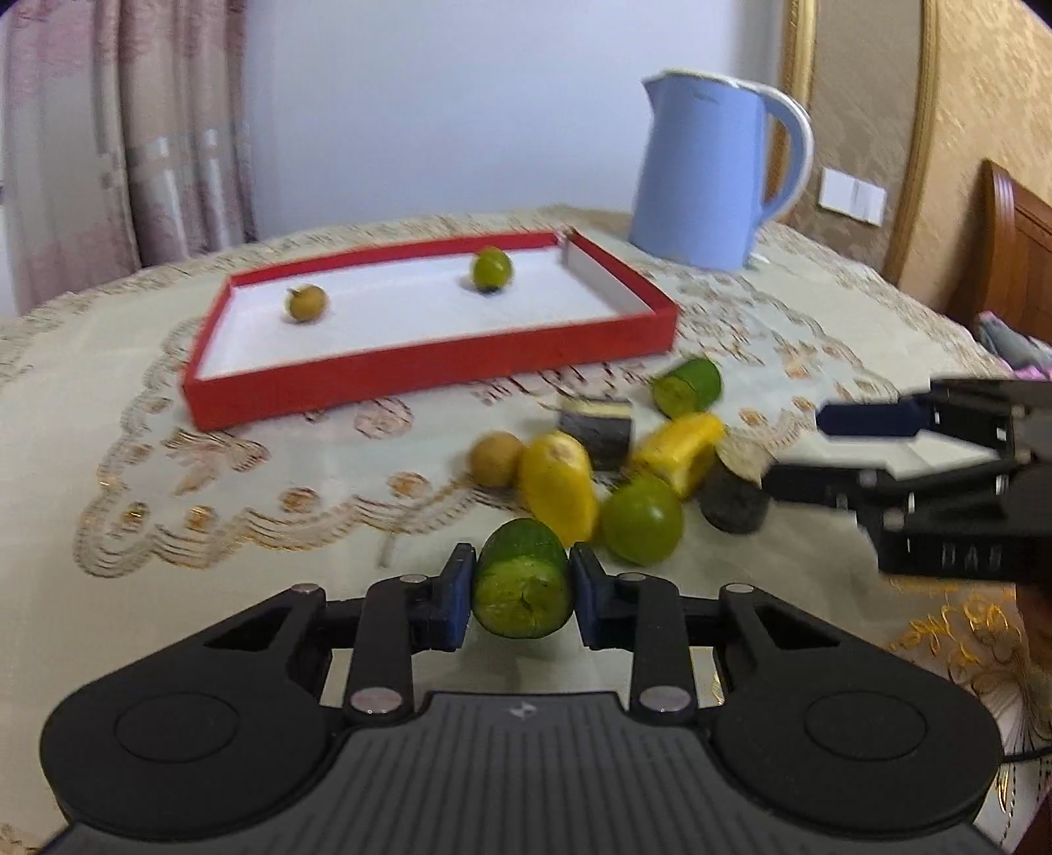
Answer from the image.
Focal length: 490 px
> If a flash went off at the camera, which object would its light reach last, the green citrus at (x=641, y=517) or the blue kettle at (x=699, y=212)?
The blue kettle
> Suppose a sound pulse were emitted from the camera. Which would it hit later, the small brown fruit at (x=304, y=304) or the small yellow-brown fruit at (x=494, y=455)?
The small brown fruit
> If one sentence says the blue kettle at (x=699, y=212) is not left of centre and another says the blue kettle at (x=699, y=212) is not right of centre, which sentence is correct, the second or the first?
The first
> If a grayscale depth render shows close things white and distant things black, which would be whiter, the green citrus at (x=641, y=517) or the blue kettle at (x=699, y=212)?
The green citrus
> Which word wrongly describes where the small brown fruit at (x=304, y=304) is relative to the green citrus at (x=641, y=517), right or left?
Right
